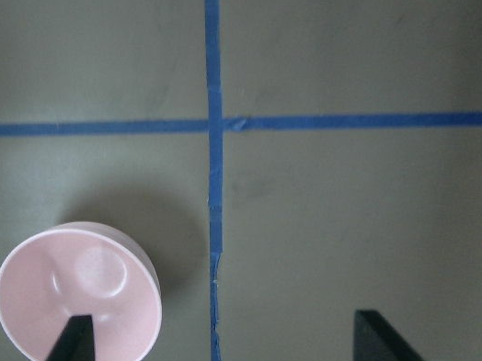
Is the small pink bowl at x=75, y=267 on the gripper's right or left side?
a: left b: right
a: left
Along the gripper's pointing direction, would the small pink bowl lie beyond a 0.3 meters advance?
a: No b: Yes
a: No
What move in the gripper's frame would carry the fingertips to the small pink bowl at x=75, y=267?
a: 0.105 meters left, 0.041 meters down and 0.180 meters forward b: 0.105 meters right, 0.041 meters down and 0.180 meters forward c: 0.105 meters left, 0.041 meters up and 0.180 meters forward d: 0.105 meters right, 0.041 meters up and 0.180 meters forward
a: 0.105 meters left, 0.041 meters down and 0.180 meters forward
